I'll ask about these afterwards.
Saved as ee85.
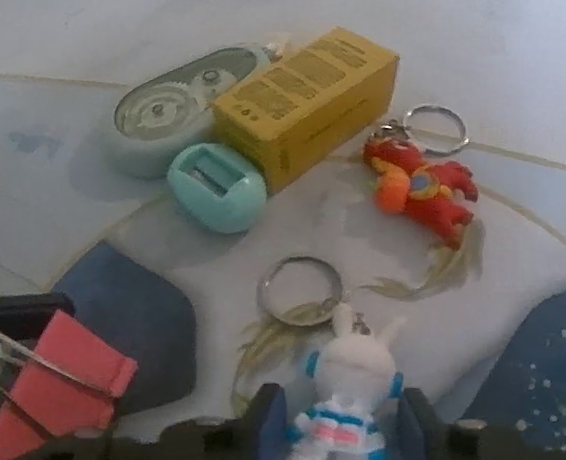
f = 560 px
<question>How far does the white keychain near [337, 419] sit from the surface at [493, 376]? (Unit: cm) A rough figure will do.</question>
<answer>6 centimeters</answer>
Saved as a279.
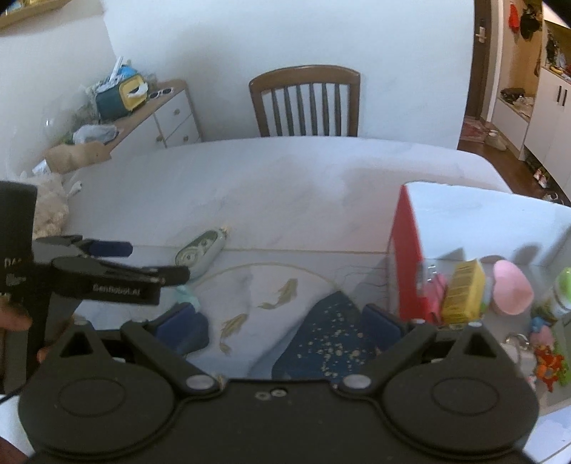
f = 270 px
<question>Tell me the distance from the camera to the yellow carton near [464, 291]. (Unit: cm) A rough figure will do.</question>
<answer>22 centimeters</answer>
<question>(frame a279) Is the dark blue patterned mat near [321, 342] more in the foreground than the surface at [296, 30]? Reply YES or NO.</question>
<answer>YES</answer>
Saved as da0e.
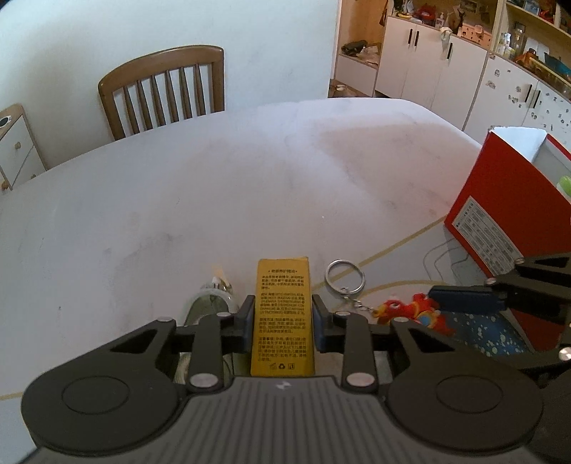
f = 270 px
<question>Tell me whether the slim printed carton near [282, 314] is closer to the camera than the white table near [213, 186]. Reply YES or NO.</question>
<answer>YES</answer>
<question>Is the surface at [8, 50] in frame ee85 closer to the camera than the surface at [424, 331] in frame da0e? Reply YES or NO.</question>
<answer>NO</answer>
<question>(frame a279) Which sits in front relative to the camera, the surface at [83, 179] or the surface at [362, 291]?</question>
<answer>The surface at [362, 291]</answer>
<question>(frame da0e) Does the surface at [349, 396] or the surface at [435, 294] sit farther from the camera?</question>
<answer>The surface at [435, 294]</answer>
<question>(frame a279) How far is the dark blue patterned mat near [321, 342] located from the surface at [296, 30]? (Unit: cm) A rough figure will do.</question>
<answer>109 centimeters</answer>
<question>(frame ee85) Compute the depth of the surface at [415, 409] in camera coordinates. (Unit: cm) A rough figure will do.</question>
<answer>12 centimeters</answer>
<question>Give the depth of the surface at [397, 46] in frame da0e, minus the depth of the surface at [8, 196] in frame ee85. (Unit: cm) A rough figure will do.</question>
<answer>149 centimeters</answer>
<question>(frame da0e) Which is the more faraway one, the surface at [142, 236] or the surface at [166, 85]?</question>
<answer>The surface at [166, 85]</answer>
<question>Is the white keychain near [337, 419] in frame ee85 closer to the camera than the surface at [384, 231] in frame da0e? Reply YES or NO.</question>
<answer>YES</answer>
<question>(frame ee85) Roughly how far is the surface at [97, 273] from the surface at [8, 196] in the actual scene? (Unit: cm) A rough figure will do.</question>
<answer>7 centimeters</answer>
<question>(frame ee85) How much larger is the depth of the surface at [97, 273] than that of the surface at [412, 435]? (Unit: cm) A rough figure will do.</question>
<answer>9 centimeters</answer>
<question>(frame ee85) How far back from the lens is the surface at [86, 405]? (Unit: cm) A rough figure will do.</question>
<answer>16 centimeters</answer>
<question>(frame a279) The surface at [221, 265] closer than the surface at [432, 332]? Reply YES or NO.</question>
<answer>NO</answer>
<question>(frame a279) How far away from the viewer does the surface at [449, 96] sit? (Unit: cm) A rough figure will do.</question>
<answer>87 centimeters</answer>
